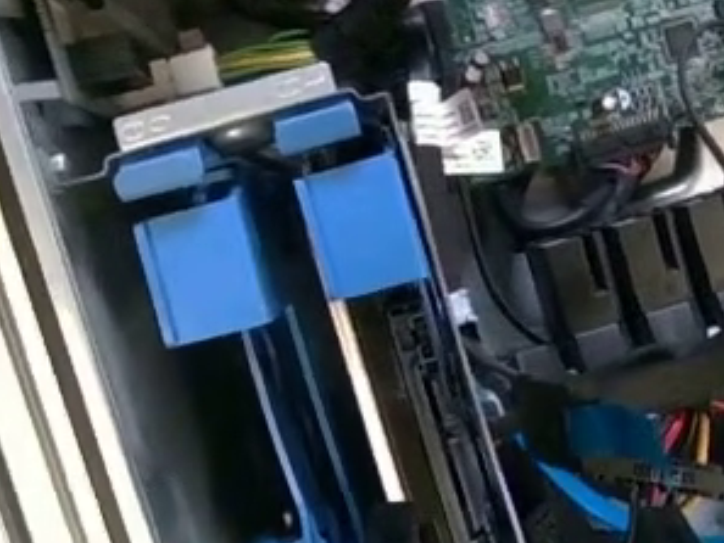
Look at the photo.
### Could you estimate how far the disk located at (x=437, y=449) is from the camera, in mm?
203 millimetres.

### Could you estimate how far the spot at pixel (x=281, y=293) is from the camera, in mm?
214 millimetres.

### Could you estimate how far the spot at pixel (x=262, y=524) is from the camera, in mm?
241 millimetres.

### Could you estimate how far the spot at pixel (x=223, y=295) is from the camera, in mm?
197 millimetres.

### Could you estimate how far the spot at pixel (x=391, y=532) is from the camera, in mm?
136 millimetres.

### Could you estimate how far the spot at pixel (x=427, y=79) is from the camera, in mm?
276 millimetres.

